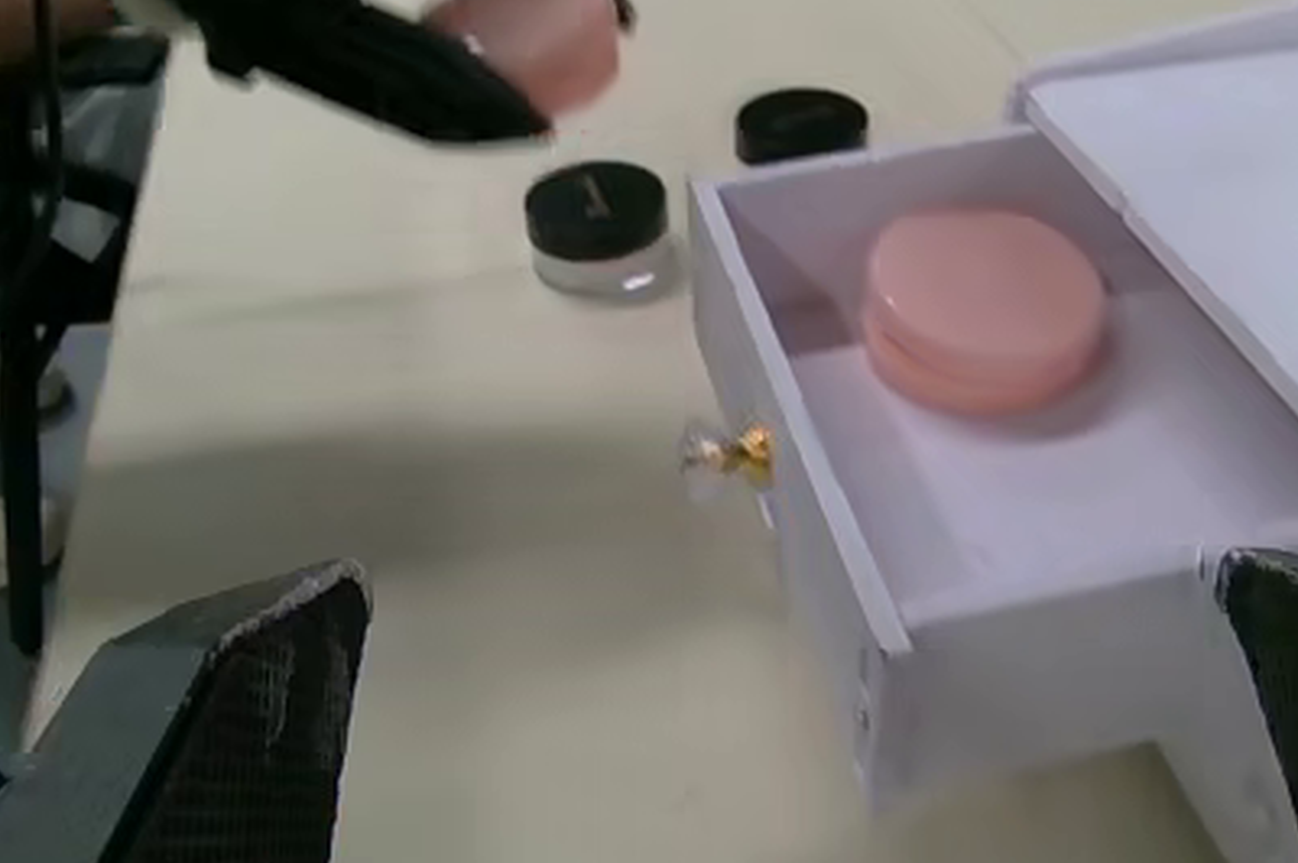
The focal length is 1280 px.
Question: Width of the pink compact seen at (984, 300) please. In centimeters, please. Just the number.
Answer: 5.2

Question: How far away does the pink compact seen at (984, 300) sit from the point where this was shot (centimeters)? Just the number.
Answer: 28.3

